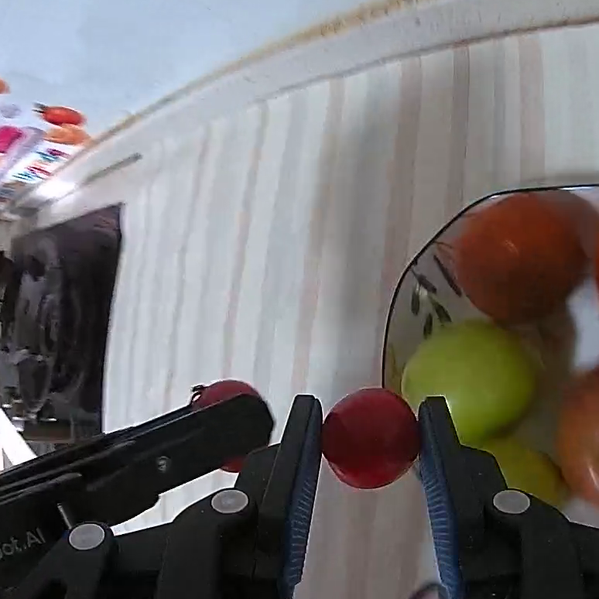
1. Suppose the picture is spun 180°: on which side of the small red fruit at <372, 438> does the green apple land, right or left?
left
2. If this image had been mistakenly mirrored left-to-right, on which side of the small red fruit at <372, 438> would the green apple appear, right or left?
left
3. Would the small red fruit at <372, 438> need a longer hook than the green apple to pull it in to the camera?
no
